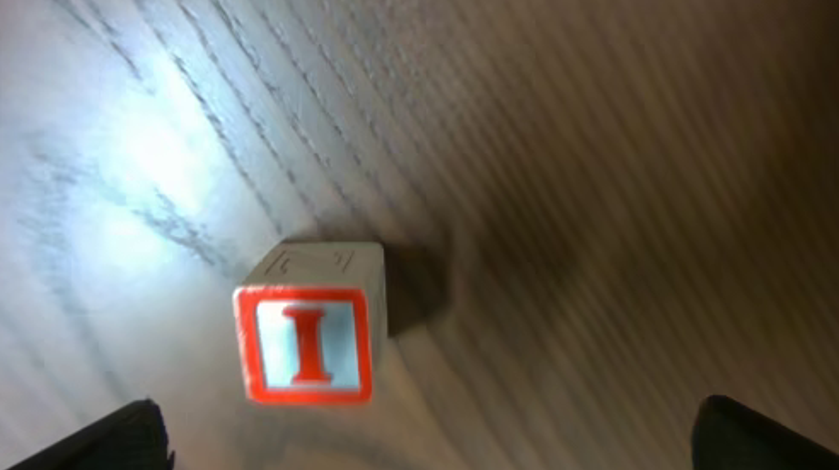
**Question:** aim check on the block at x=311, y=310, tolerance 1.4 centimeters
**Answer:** no

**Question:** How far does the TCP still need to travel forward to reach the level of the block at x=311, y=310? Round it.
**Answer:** Approximately 3 centimeters.

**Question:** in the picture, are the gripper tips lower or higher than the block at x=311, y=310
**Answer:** Lower.

